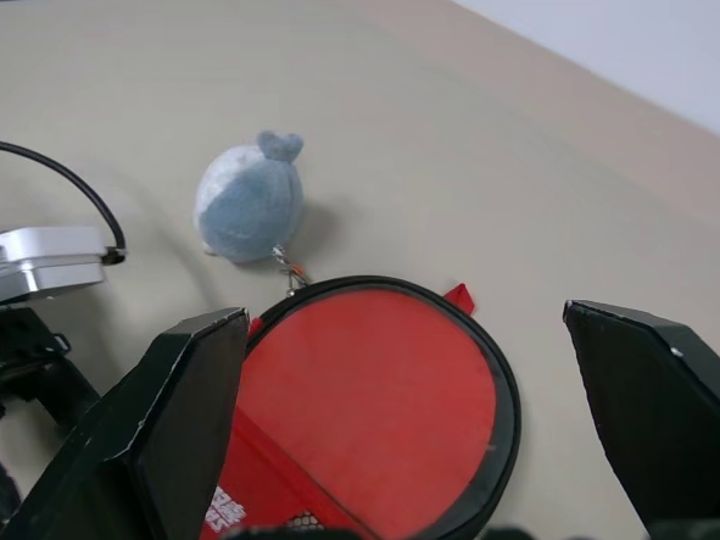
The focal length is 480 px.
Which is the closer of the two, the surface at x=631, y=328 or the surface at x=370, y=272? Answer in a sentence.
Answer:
The surface at x=631, y=328 sits closer.
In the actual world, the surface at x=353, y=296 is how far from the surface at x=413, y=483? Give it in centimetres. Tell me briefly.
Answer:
About 12 cm, straight-line.
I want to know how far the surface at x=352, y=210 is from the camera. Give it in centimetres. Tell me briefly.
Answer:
Maybe 38 cm.
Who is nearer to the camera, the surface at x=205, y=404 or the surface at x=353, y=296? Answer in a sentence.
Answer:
The surface at x=205, y=404 is the nearer one.
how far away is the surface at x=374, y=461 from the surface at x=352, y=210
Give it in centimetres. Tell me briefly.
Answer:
Approximately 20 cm.
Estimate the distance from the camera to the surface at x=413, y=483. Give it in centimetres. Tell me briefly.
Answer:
Looks like 25 cm.
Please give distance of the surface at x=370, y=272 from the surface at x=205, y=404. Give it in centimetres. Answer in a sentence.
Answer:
They're about 27 cm apart.
